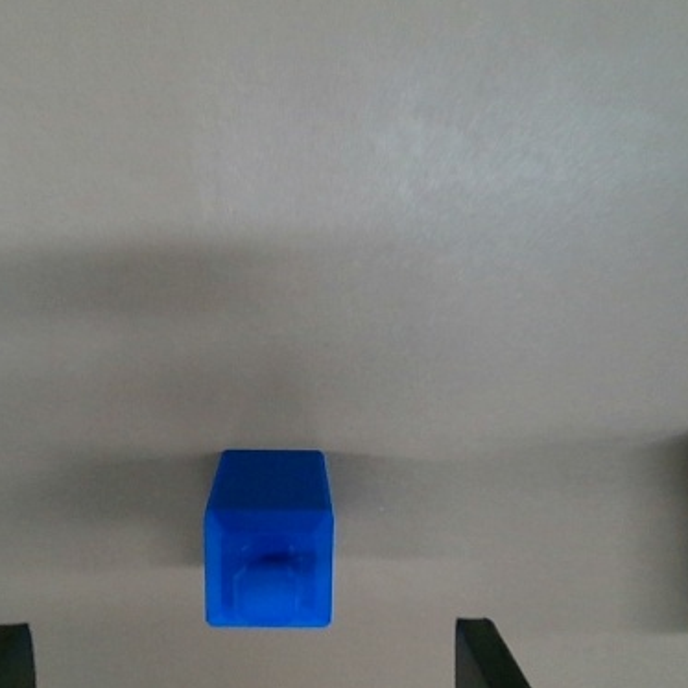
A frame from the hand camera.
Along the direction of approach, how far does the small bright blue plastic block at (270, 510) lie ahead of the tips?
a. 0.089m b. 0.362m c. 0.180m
a
